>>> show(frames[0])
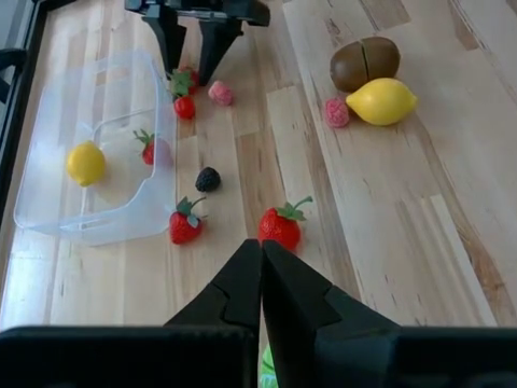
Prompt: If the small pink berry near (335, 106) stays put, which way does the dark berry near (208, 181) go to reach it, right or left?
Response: right

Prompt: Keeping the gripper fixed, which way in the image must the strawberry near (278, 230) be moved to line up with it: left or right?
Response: left

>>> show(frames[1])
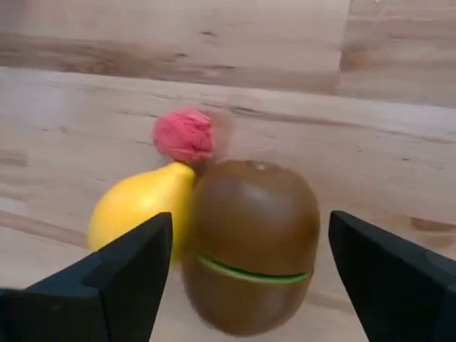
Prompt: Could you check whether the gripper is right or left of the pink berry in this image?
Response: right

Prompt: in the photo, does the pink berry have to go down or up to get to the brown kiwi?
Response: down

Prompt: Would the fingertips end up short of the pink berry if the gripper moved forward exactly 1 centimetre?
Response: Yep

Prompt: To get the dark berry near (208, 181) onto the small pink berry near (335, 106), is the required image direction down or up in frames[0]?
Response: up

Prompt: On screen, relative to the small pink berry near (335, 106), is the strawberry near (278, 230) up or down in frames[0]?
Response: down

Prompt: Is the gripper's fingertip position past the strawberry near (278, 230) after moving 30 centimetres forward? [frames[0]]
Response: Yep

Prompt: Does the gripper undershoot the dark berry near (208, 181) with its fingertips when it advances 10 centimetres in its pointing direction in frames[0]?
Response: Yep

